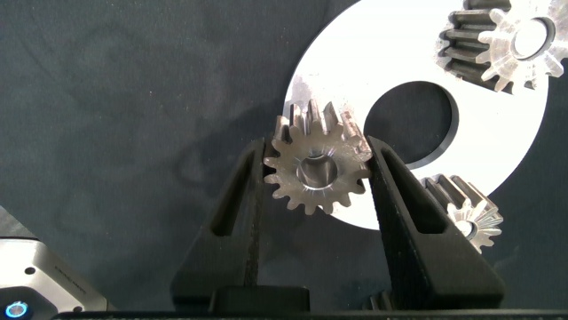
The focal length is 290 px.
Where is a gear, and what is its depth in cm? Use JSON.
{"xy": [317, 169], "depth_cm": 11.3}
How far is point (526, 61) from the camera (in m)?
0.112
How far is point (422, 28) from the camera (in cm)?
13.2
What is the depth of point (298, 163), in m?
0.106
